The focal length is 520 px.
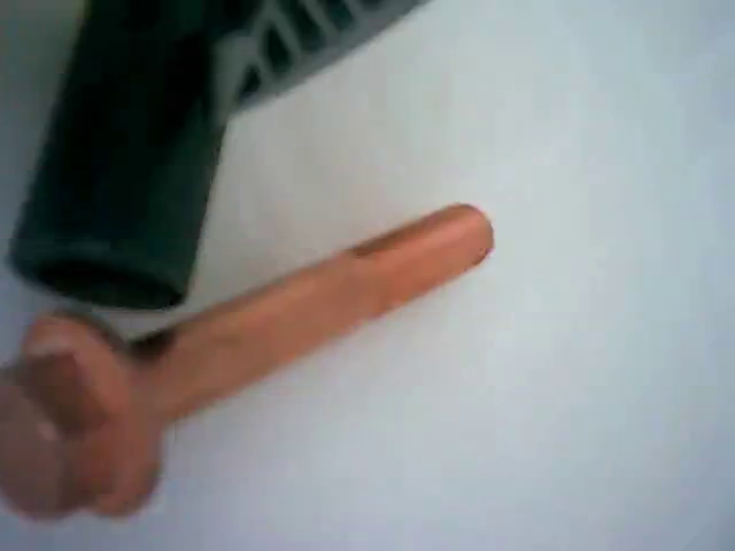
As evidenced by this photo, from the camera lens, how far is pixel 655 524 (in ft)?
0.425

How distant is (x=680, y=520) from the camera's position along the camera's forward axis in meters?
0.128

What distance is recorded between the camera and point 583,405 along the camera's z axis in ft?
0.431

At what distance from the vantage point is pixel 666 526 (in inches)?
5.06
